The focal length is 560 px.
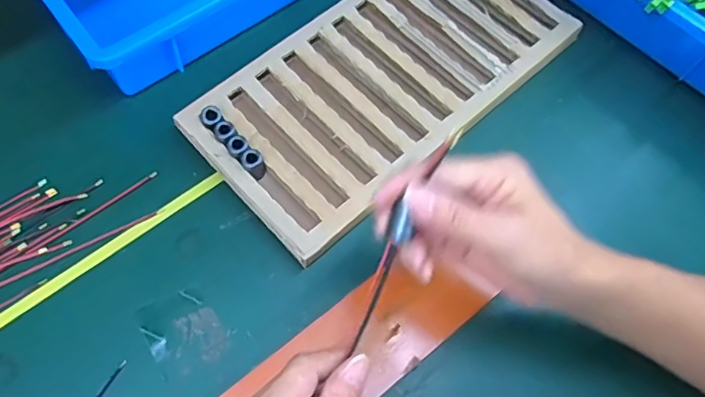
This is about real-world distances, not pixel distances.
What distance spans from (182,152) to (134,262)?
0.102 meters

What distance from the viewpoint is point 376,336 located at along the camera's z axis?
1.402 ft

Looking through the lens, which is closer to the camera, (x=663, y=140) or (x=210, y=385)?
(x=210, y=385)

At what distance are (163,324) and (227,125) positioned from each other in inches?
6.61

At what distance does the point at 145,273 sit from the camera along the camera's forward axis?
0.444 metres

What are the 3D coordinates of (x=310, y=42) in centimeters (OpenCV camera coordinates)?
(-4.0, -14.7, 52.1)

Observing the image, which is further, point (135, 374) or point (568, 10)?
point (568, 10)

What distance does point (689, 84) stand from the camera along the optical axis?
21.39 inches

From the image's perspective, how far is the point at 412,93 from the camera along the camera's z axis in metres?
0.511

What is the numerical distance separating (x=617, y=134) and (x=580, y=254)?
0.759ft

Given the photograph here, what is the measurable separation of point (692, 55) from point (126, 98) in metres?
0.508

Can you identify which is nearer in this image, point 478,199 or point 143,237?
point 478,199

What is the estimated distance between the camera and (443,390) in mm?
430

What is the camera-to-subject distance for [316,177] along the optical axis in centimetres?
48.1

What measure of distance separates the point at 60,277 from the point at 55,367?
0.069m

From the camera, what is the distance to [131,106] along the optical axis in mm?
497

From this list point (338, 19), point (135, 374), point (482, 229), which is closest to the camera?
point (482, 229)

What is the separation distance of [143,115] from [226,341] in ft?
0.704

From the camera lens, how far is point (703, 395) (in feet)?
1.379

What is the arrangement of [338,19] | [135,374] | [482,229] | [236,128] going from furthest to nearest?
[338,19], [236,128], [135,374], [482,229]

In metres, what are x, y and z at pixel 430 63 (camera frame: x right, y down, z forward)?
(0.072, -0.127, 0.524)

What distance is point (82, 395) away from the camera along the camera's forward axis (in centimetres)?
40.8

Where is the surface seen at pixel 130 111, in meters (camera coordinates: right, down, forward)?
(-0.201, -0.078, 0.495)
